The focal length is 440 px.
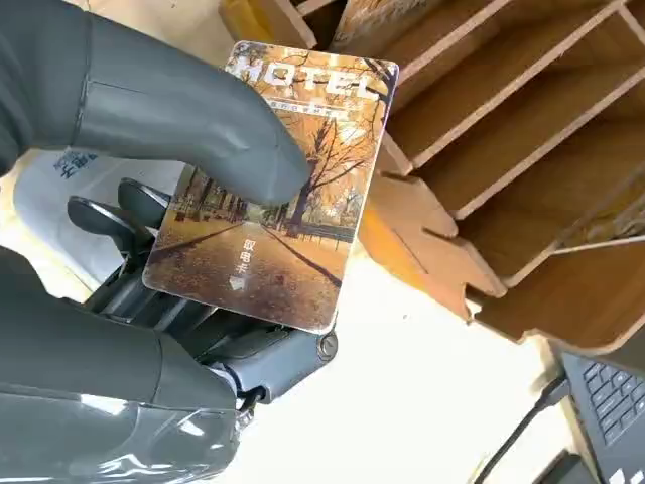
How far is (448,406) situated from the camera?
0.34 meters

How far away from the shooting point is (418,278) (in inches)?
8.59

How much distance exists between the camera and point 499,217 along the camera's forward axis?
0.18 meters

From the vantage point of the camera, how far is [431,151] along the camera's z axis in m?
0.15

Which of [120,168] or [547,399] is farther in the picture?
[547,399]

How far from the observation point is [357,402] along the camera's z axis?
0.30 metres

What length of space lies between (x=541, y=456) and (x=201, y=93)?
0.45m

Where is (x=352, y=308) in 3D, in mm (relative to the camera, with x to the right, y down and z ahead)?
(19, 42, 279)

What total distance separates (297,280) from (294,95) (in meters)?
0.06

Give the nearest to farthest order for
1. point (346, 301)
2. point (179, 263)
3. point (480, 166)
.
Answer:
point (179, 263)
point (480, 166)
point (346, 301)

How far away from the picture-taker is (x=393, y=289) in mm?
291

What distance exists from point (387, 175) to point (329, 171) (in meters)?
0.04

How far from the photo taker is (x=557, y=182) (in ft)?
0.59

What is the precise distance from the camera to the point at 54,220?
0.17 meters

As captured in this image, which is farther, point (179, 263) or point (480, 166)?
point (480, 166)

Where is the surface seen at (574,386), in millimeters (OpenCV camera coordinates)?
(212, 122, 375)

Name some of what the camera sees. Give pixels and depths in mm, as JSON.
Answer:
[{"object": "card", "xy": [274, 254], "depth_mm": 122}]

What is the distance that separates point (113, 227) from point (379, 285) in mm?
187
